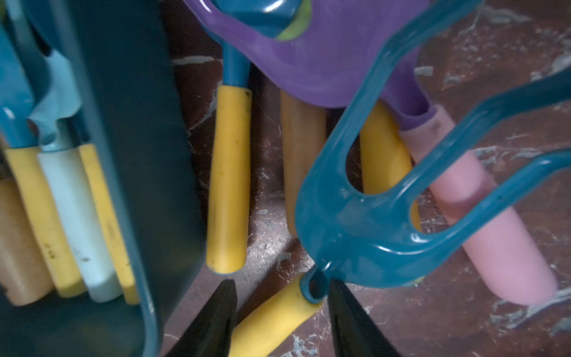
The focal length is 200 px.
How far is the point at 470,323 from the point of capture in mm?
126

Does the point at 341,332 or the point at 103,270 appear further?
the point at 103,270

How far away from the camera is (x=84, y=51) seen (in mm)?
63

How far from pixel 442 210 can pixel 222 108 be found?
0.386 ft

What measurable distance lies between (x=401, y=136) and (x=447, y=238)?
0.045m

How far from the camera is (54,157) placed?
0.113m

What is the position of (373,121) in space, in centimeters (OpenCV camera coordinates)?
(4.2, -2.3, 9.2)

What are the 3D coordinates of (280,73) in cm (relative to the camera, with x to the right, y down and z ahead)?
(0.0, -3.5, 7.5)

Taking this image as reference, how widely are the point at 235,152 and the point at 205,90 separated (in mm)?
46

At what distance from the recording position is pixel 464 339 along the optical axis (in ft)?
0.423

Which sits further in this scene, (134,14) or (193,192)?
(193,192)

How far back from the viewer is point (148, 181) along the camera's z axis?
0.086 meters

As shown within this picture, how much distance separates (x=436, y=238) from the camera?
8.6 cm

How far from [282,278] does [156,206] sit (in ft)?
0.320

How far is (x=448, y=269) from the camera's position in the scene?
12.1 centimetres

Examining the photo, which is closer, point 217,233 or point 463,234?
point 463,234

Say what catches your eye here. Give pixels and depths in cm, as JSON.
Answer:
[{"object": "storage box", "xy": [139, 154], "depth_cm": 8.2}, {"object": "teal plastic rake", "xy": [340, 241], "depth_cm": 9.0}]

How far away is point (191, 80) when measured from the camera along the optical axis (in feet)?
0.410
